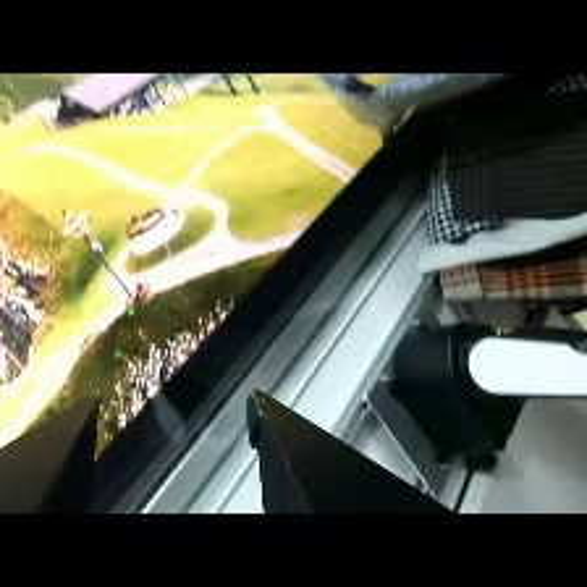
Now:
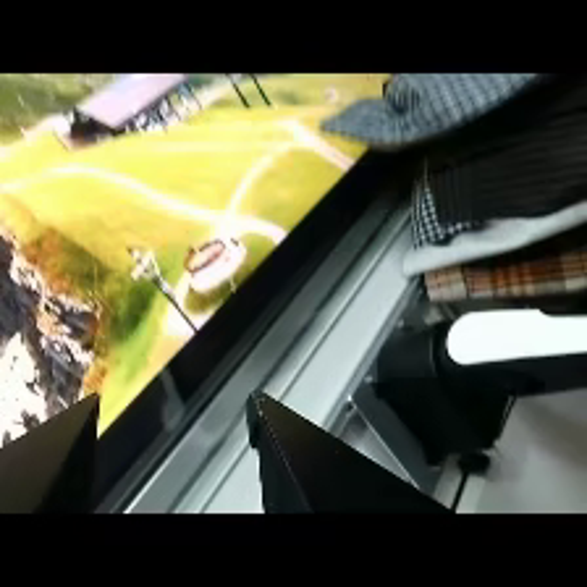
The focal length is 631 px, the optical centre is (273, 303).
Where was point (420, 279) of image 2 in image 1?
[435, 276]
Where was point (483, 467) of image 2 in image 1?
[491, 466]
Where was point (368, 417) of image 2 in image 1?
[382, 416]
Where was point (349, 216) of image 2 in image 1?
[367, 211]
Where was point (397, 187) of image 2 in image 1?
[413, 182]
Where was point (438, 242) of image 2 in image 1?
[455, 240]
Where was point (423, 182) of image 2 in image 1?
[441, 178]
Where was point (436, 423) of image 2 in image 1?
[449, 423]
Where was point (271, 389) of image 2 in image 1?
[288, 386]
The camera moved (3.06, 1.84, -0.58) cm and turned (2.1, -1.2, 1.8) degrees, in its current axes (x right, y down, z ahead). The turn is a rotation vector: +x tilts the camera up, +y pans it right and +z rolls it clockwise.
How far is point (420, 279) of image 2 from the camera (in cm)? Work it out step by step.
Match in image 1: (435, 276)
Lens distortion: small
Corrected for the turn = (435, 276) rotated by (-2.1, 1.2, -1.8) degrees = (448, 294)
Parallax in x = 448 - 420 = 28 px
Pixels from centre = 448 - 273 = 175 px
Depth = (focal length * move right - pixels from centre * move ahead) / parallax = (631 * 3.06 - 175 * (-0.58)) / 28 = (1930.86 - (-101.5)) / 28 = 2032.36 / 28 = 72.6 cm
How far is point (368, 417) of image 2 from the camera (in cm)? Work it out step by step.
Match in image 1: (382, 416)
Lens distortion: small
Corrected for the turn = (382, 416) rotated by (-2.1, 1.2, -1.8) degrees = (400, 437)
Parallax in x = 400 - 368 = 32 px
Pixels from centre = 400 - 273 = 127 px
Depth = (focal length * move right - pixels from centre * move ahead) / parallax = (631 * 3.06 - 127 * (-0.58)) / 32 = (1930.86 - (-73.66)) / 32 = 2004.52 / 32 = 62.6 cm
